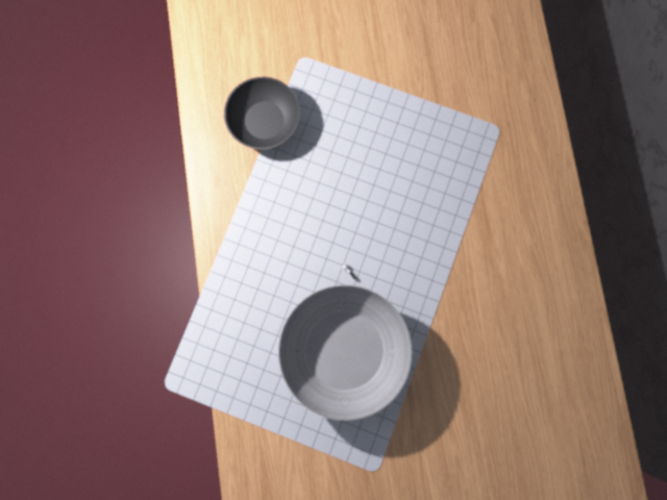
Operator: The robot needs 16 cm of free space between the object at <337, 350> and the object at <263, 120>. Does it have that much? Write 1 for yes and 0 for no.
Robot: 1
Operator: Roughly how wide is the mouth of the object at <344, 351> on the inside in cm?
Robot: 18
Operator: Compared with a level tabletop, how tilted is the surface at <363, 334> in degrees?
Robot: 0
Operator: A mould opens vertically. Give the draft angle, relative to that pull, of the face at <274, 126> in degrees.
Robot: 89
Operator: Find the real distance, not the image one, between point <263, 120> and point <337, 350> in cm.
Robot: 37
